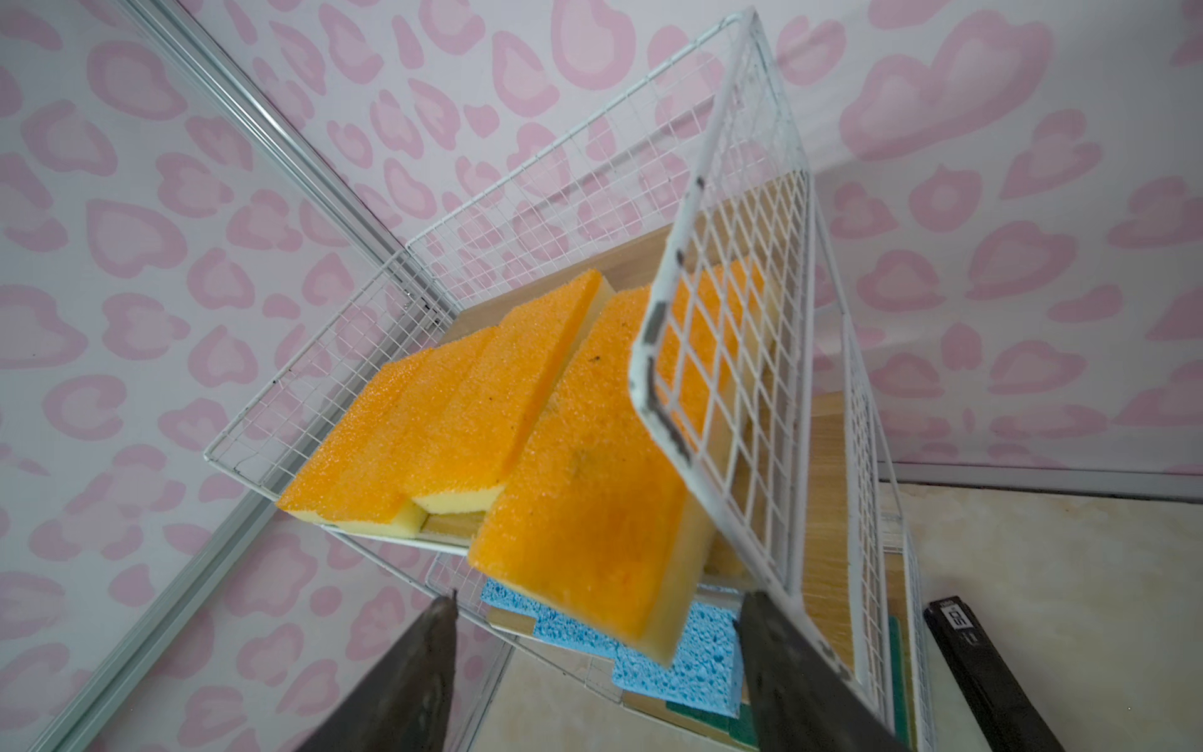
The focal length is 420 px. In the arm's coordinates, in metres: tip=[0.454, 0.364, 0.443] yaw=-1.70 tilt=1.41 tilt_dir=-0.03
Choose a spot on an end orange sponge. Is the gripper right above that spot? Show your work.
End orange sponge: pixel (586, 508)
Where the gripper would land: (593, 619)
Error right in the image ≈ 0.002 m
Error up in the image ≈ 0.023 m
Image right, in the arm's axes = (cos(yaw), sin(yaw)) = (cos(-1.70), sin(-1.70)) = (-0.129, -0.992)
Image up, in the arm's axes = (-sin(yaw), cos(yaw)) = (0.992, -0.129)
Move = error right × image right + error up × image up = 0.002 × (-0.129, -0.992) + 0.023 × (0.992, -0.129) = (0.023, -0.005) m
Target = tip + move = (0.454, 0.364) + (0.023, -0.005) = (0.477, 0.359) m
Length of the move = √(0.023² + (-0.005)²) = 0.024 m
Lined up (within 0.02 m)? 0.024 ≥ 0.02, so no
